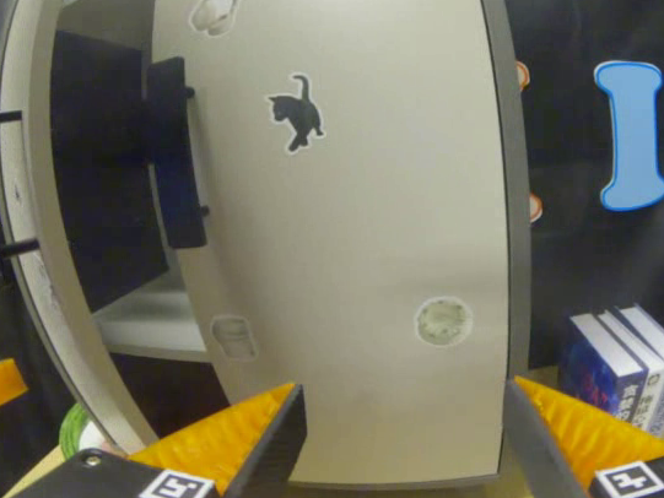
Report the point-to-point distance between the surface at (x=576, y=355) and the surface at (x=195, y=72).

Approximately 54.2 cm

What's the distance to the surface at (x=516, y=266) from the camera position?

Approximately 27.1 cm

Find the real distance, not the image one, between the surface at (x=327, y=225) and the surface at (x=516, y=266).

Approximately 14.6 cm

Under 13 cm from the camera, the surface at (x=471, y=42)?

No

What's the range from the camera to the surface at (x=327, y=225)?

Approximately 29.0 cm

